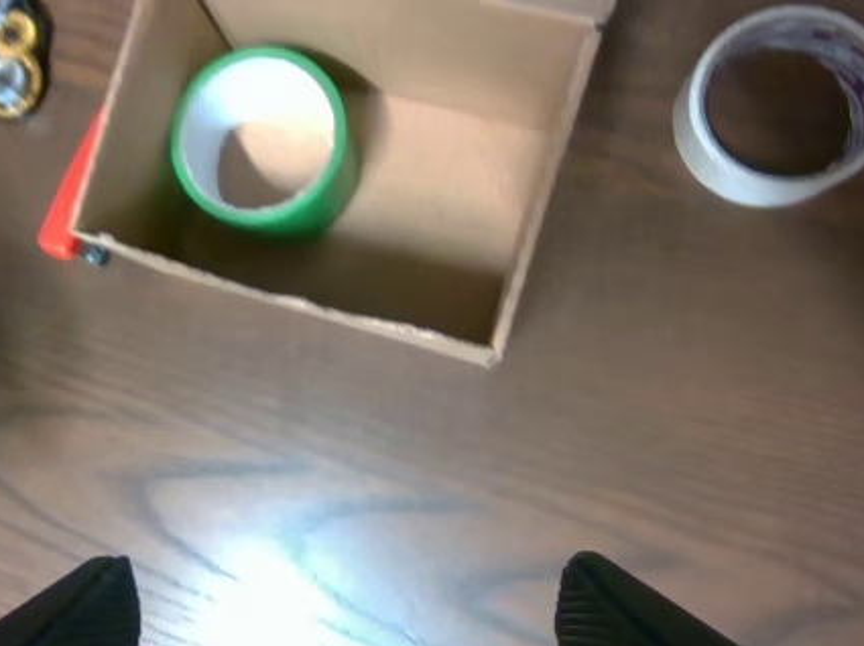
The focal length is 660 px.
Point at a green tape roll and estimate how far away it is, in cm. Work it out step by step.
Position in the image: (261, 88)
Endpoints: (264, 47), (264, 232)
Apparent span = 232 − 47 = 185 px
Real span ≈ 9.0 cm
Depth = focal length × real span ÷ apparent span = 660 × 9.0 ÷ 185 = 32.1 cm
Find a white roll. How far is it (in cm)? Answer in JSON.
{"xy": [804, 29], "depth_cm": 31.8}
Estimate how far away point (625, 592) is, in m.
0.080
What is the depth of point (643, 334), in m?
0.337
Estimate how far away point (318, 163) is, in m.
0.367
